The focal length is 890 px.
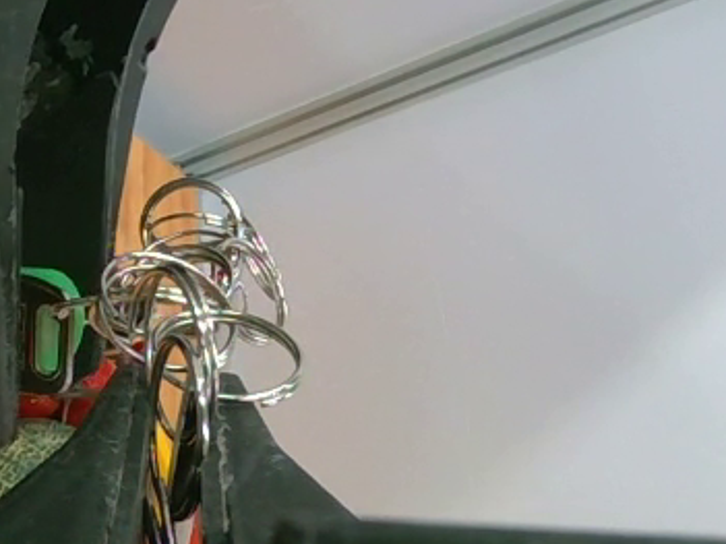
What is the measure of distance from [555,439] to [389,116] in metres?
0.37

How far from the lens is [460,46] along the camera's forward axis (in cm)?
89.9

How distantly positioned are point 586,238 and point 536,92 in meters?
0.16

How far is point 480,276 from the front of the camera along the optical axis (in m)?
0.83

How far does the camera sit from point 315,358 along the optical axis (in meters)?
0.86

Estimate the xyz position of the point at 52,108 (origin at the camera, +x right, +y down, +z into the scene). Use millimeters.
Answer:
(-69, -37, 190)

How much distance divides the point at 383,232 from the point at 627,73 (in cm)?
25.3

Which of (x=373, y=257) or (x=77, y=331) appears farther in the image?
(x=373, y=257)

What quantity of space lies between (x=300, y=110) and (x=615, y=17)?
0.998 ft

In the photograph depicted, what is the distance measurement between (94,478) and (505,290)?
0.73 meters

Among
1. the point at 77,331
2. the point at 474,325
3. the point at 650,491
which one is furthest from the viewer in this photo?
the point at 474,325

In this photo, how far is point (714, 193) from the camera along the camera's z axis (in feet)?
2.55

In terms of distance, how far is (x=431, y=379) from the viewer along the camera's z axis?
805 millimetres

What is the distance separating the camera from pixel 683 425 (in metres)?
0.72

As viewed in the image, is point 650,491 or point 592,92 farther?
point 592,92

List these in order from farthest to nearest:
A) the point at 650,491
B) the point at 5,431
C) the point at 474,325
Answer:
the point at 474,325, the point at 650,491, the point at 5,431

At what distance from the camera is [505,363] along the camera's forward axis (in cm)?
78.5

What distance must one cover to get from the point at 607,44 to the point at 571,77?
0.04m

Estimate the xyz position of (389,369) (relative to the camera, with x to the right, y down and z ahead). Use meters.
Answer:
(0.021, 0.088, 0.824)

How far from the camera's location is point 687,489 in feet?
2.29

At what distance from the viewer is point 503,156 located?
0.86 metres

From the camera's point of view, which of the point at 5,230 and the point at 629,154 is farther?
the point at 629,154

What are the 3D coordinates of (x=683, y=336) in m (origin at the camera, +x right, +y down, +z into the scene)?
(0.239, 0.050, 0.742)
